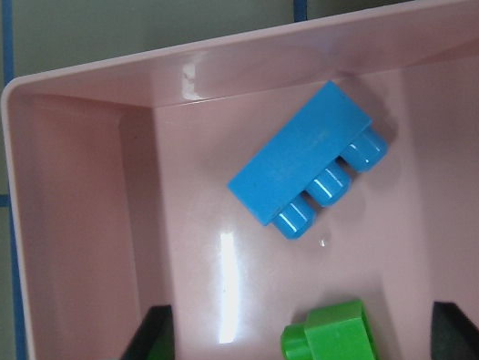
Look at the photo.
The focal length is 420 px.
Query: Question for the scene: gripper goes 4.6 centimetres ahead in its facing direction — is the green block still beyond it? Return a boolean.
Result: true
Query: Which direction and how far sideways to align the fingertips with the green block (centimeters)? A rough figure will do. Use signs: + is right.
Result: +3
